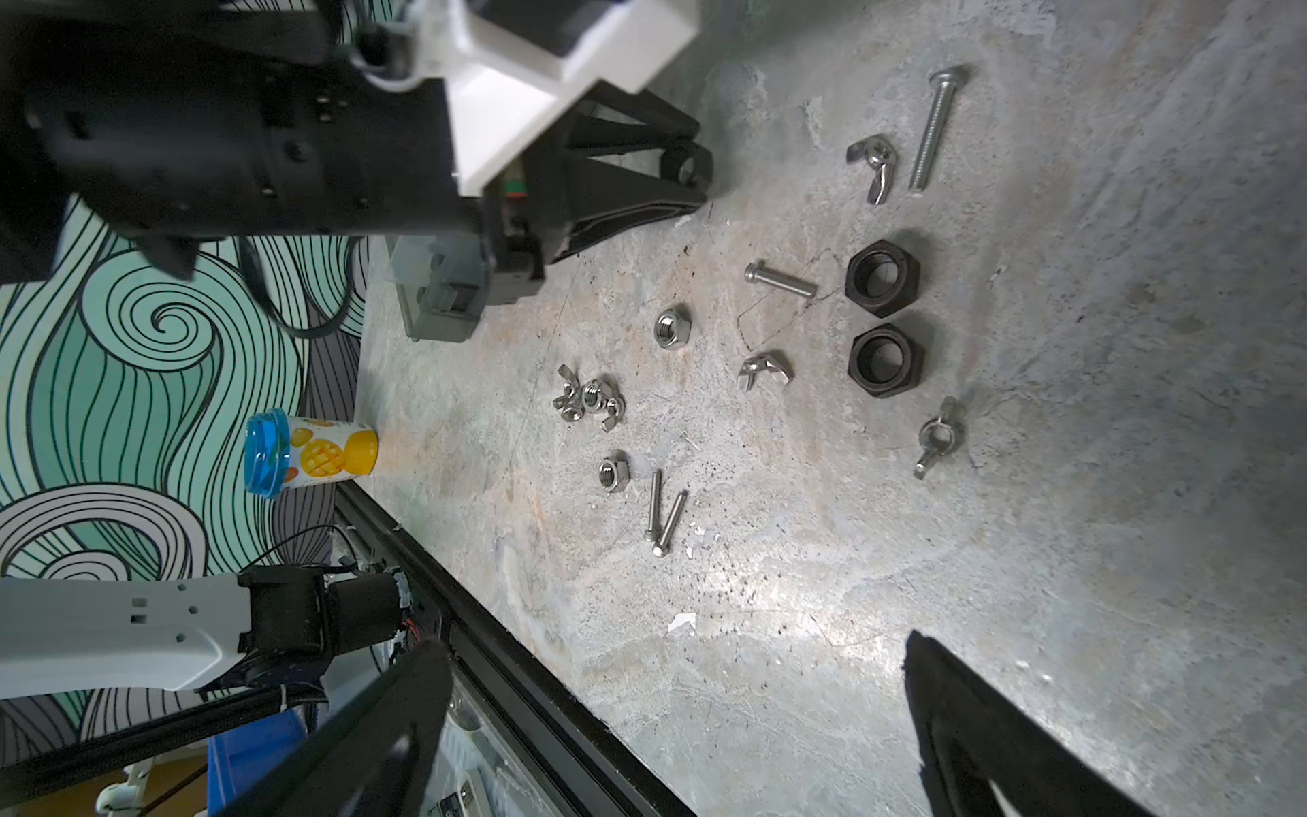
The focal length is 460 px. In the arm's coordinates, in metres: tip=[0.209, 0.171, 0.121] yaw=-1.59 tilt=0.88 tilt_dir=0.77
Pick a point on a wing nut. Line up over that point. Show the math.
Wing nut: at (880, 154)
Spot straight below the gripper: (858, 567)
Gap right in the image ≈ 0.017 m
Gap up in the image ≈ 0.152 m
Image right, in the arm's axes = (cos(yaw), sin(yaw)) = (cos(-1.59), sin(-1.59)) = (-0.019, -1.000)
Image up, in the arm's axes = (-sin(yaw), cos(yaw)) = (1.000, -0.019)
Move = gap right × image right + gap up × image up = 0.017 × (-0.019, -1.000) + 0.152 × (1.000, -0.019) = (0.152, -0.020) m
Goal = tip + move = (0.209, 0.171) + (0.152, -0.020) = (0.361, 0.151) m
Distance to move = √(0.152² + (-0.020)²) = 0.153 m
Lined up before the move (within 0.02 m)? 0.153 ≥ 0.02, so no
